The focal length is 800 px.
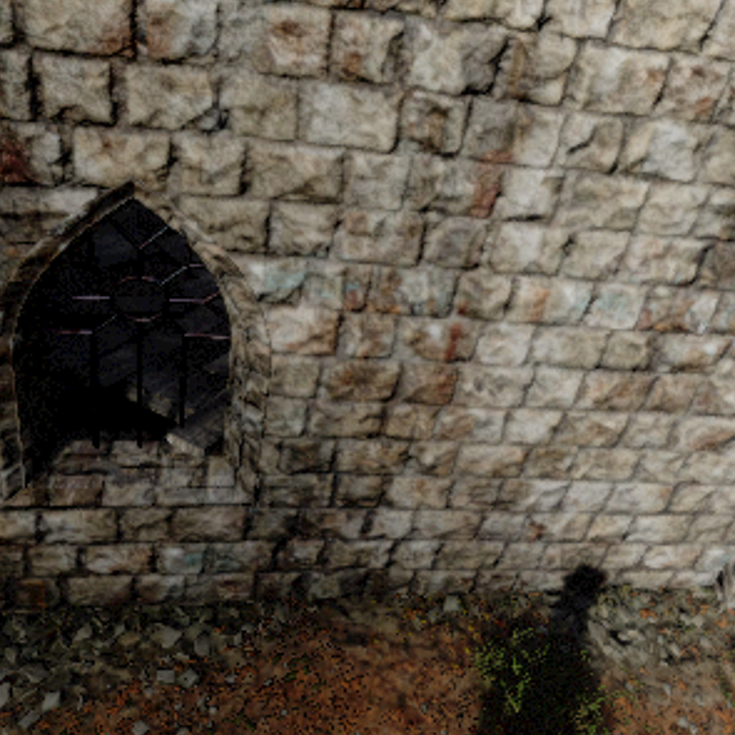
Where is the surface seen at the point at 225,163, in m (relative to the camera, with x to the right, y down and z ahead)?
(-0.94, -1.39, 5.23)

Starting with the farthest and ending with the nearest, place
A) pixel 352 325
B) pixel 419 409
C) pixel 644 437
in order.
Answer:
pixel 644 437
pixel 419 409
pixel 352 325

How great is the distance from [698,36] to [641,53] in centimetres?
39

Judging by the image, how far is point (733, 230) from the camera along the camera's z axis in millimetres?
5993

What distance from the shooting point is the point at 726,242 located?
607cm

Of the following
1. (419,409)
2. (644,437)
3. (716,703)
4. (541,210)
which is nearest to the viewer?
(541,210)

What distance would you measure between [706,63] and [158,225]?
27.0 ft

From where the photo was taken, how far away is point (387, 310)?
246 inches

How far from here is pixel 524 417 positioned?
7.25 meters

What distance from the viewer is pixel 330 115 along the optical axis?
505 centimetres

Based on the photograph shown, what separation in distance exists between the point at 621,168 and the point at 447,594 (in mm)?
5238

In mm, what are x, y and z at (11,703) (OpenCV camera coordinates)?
(-3088, 2826, 7789)

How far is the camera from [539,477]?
785 centimetres

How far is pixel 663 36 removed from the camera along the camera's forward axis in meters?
4.82

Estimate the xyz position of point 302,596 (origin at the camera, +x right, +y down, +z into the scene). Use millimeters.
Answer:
(-636, 2244, 8776)

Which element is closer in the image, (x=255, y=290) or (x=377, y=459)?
(x=255, y=290)

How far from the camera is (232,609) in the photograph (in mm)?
8618

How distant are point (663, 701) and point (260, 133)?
269 inches

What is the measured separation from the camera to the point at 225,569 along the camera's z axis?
832 cm

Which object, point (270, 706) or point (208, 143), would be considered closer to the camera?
point (208, 143)

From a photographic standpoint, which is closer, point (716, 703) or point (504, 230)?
point (504, 230)

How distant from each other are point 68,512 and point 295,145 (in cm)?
415

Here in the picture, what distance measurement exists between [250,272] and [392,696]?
177 inches
